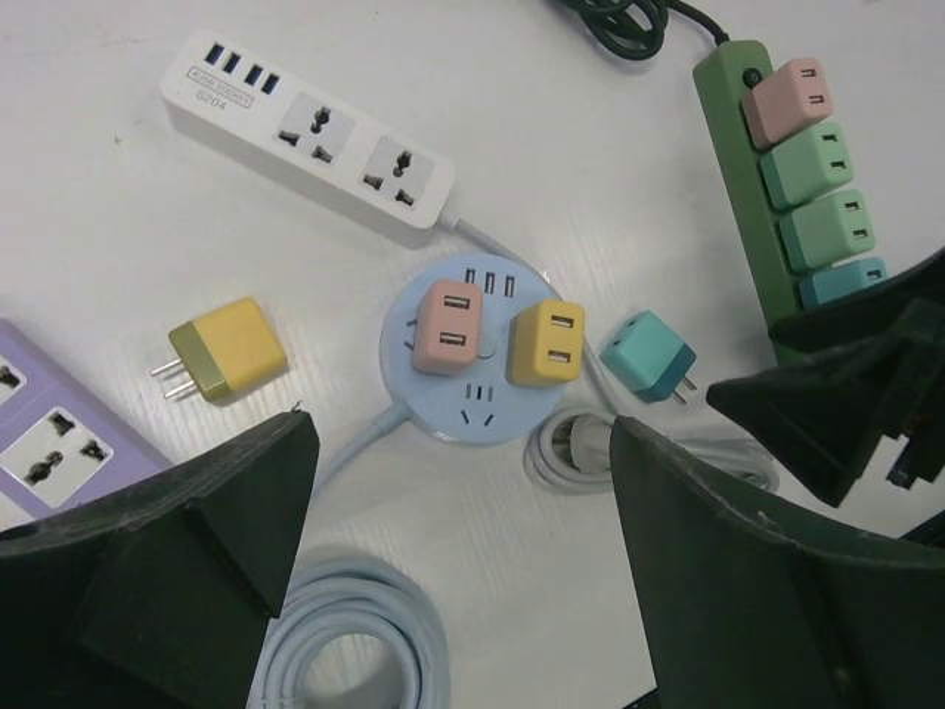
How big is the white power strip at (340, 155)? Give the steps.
Real size ≈ 15.6 cm
Edge pixels: (172, 68), (443, 209)
Size in pixels = √((443 - 172)² + (209 - 68)²) = 305 px
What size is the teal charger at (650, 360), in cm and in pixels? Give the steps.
Real size ≈ 4.9 cm
Edge pixels: (620, 330), (677, 386)
Size in pixels = √((677 - 620)² + (386 - 330)²) = 80 px
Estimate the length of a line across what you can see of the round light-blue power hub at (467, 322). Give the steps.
Real size ≈ 10.4 cm
Edge pixels: (462, 255), (477, 442)
Size in pixels = √((477 - 462)² + (442 - 255)²) = 188 px
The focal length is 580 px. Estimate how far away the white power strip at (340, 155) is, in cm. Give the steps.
Depth = focal length × real size / size in pixels = 580 × 15.6 / 305 = 29.7 cm
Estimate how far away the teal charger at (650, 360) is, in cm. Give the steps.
Depth = focal length × real size / size in pixels = 580 × 4.9 / 80 = 35.5 cm
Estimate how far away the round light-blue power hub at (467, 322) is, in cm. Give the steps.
Depth = focal length × real size / size in pixels = 580 × 10.4 / 188 = 32.1 cm
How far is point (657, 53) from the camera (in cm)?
42.5
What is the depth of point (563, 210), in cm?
38.2
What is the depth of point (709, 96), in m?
0.422
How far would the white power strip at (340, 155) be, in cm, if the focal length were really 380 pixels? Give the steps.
Depth = focal length × real size / size in pixels = 380 × 15.6 / 305 = 19.4 cm
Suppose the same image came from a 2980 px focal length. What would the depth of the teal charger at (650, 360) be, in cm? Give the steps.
Depth = focal length × real size / size in pixels = 2980 × 4.9 / 80 = 182.5 cm
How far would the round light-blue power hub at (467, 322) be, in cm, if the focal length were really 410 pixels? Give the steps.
Depth = focal length × real size / size in pixels = 410 × 10.4 / 188 = 22.7 cm
